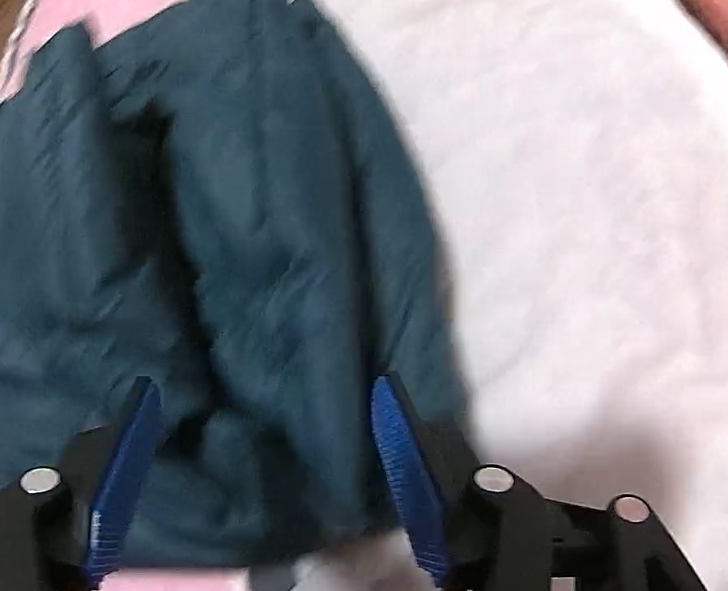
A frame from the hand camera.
[request] What's the 3D distance the spot at pixel column 694, row 260 to the spot at pixel column 535, row 444? Roughly is fine. Spell it out.
[reply] ten centimetres
[request] How far from the spot at pixel column 607, row 329 is the spot at pixel column 14, row 42? Roughly is fine. Spell it out.
[reply] eighty-six centimetres
[request] Next, the distance between the spot at pixel column 675, row 199 and the spot at pixel column 459, row 98. Roughly is fine. Spell it out.
[reply] twelve centimetres
[request] Tell me the distance between the camera and the spot at pixel column 694, row 260. Roughly is fine. Spell it out.
[reply] seventeen centimetres
[request] Camera-to-spot at pixel column 426, row 309 range? Roughly is fine. Spell it out.
[reply] eighteen centimetres
[request] Compared with the spot at pixel column 14, row 42, is the spot at pixel column 675, row 199 closer to the camera? Return a boolean.
[reply] true
[request] What depth does the camera see the spot at pixel column 459, row 98 at? Roughly is fine. Spell it out.
[reply] twenty-three centimetres
